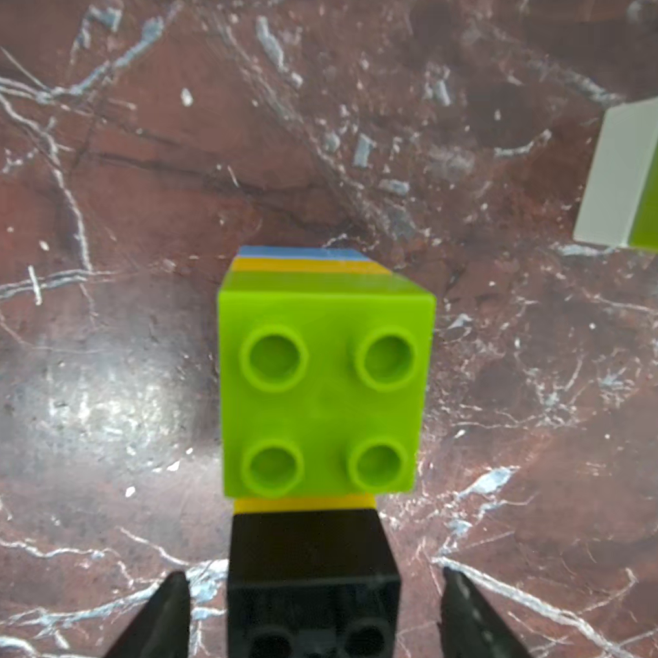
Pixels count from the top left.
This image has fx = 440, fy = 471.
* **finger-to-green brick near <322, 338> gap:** 6.1 centimeters
